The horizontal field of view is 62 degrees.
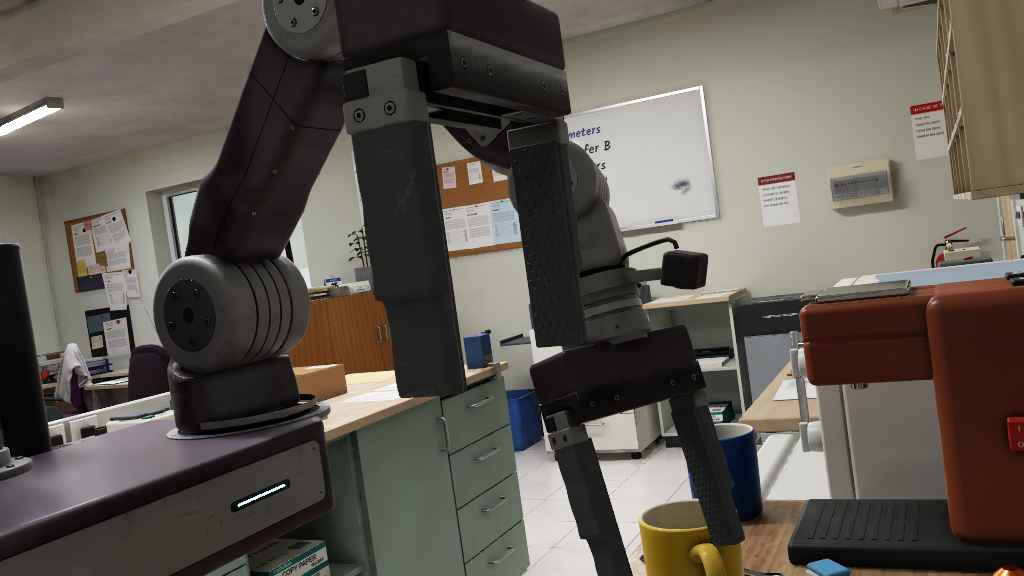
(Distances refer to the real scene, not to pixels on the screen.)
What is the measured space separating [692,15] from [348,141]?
263.9 cm

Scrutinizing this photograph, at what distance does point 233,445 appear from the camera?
67.4cm

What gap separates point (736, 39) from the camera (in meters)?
5.032

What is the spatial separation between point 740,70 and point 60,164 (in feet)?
19.020

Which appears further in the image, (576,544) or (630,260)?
(630,260)

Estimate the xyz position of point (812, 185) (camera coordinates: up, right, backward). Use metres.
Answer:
(0.591, 1.731, -4.922)

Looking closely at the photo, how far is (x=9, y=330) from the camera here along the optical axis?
76.7cm

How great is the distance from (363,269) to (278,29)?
534.0 centimetres

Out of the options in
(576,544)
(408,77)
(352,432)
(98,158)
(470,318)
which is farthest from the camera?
(98,158)

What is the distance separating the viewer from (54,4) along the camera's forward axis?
3538 mm

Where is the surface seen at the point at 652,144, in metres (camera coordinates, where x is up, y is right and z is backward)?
(0.890, 0.871, -5.299)

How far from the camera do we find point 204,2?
3.250 meters

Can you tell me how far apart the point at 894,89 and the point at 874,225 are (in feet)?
2.458

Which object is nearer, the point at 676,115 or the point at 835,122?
the point at 835,122

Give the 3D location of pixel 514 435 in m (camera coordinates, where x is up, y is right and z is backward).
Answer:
(-0.942, 0.016, -5.455)

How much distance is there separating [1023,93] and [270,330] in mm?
1376

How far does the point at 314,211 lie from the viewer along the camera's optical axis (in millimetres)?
6514

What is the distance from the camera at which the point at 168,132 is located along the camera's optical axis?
22.006 ft

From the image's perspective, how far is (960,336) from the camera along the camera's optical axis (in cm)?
72.3

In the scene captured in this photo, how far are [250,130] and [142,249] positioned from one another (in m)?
7.281

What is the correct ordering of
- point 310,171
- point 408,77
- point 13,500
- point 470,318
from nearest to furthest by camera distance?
point 408,77
point 13,500
point 310,171
point 470,318

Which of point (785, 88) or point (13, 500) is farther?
point (785, 88)

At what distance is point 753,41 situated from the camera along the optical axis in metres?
4.991
